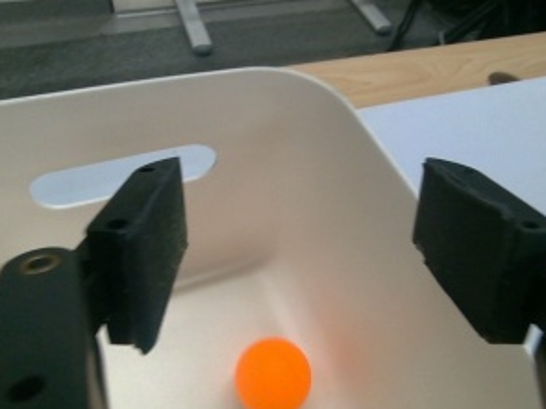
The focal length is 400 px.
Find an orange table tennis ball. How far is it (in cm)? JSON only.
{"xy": [274, 371], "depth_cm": 22.8}
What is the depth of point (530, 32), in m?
1.41
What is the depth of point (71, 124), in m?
0.16
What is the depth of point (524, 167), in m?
0.37
